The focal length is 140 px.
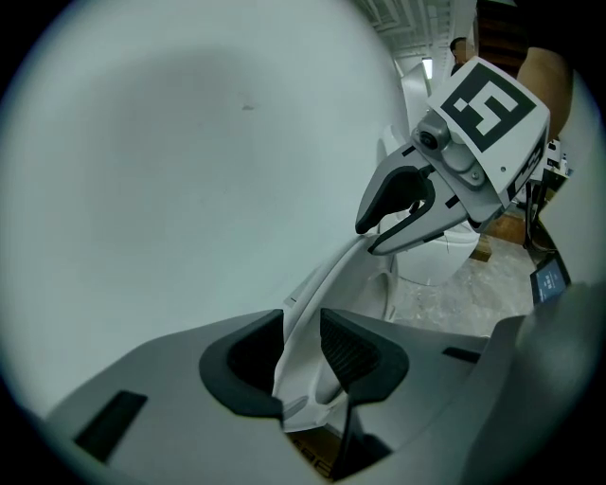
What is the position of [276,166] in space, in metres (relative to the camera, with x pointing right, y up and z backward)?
(-0.058, 0.174, -0.307)

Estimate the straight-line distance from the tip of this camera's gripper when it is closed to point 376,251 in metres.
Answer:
0.09

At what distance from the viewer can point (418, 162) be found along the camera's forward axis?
0.348 ft

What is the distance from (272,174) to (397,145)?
998mm

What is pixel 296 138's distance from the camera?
327 millimetres

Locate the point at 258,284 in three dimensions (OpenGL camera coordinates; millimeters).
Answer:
(-107, -108, -341)

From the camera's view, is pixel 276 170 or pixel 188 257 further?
pixel 276 170

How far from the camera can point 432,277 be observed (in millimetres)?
800

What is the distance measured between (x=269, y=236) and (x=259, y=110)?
0.29 metres

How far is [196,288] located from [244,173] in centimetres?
24.7

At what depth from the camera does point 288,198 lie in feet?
1.15

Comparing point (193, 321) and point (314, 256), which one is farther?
point (314, 256)

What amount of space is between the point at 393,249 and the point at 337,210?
41.7 cm

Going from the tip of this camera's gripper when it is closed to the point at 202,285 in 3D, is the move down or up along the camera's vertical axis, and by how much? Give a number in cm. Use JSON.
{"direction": "down", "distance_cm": 3.4}

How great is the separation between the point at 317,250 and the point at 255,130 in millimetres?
384

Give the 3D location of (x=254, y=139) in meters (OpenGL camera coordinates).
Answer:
(-0.099, 0.212, -0.254)

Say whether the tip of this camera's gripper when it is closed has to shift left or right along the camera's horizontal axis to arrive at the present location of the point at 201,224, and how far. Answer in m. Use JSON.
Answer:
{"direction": "left", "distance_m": 0.188}

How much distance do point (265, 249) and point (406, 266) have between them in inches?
41.11

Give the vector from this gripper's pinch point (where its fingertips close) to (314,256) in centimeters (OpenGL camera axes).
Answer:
(3.5, 0.3, -36.8)

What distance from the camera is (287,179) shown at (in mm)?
336

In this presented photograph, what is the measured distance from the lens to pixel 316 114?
35.0 cm

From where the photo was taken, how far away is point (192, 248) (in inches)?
8.74

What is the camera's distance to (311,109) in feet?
1.09

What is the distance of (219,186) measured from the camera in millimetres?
233

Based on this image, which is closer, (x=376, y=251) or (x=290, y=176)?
(x=376, y=251)

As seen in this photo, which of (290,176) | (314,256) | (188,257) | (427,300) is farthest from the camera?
(427,300)

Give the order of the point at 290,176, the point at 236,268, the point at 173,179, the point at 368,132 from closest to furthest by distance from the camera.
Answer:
1. the point at 173,179
2. the point at 236,268
3. the point at 290,176
4. the point at 368,132
